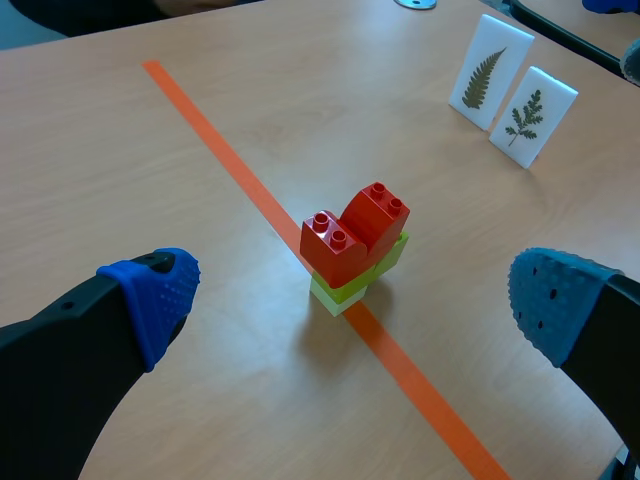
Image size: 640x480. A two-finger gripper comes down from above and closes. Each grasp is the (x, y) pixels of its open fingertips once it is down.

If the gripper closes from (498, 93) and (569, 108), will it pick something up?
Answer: Yes

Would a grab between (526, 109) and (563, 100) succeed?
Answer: Yes

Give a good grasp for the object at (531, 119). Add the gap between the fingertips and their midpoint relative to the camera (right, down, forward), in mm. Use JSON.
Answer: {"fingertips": [[507, 98], [576, 109]], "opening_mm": 70, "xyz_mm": [212, -140, 379]}

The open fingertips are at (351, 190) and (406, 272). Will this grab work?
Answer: Yes

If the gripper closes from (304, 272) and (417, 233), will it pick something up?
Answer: Yes

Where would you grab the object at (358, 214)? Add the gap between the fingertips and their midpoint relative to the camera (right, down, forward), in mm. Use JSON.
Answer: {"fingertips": [[327, 201], [400, 271]], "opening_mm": 70, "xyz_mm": [25, -8, 258]}

